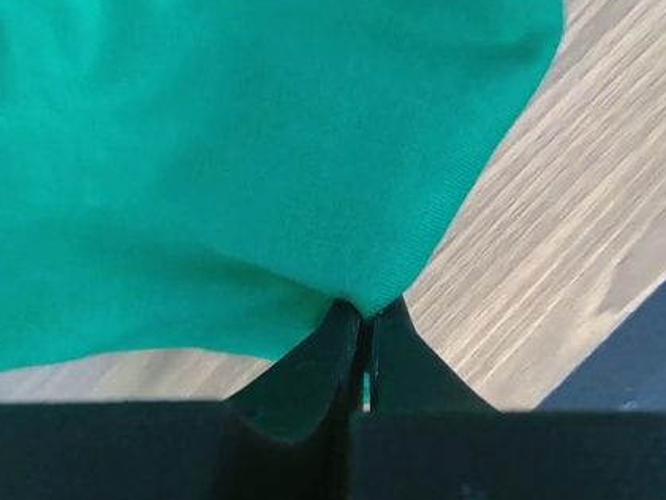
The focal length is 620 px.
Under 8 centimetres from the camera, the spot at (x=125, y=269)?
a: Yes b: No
b: No

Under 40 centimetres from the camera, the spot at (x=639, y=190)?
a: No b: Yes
b: Yes

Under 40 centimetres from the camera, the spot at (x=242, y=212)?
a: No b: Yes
b: Yes

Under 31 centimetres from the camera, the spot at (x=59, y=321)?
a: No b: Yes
b: Yes

